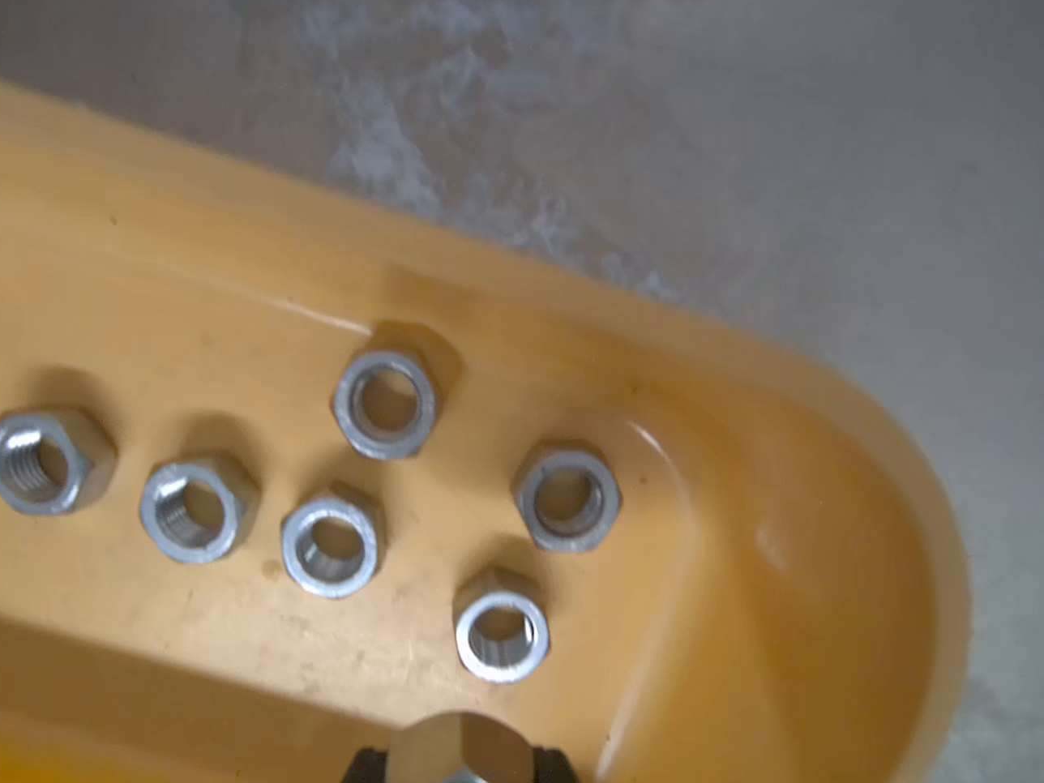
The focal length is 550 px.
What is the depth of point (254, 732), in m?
0.16
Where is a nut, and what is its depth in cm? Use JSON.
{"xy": [49, 455], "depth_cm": 14.0}
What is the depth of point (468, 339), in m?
0.13
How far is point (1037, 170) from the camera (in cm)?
12.9
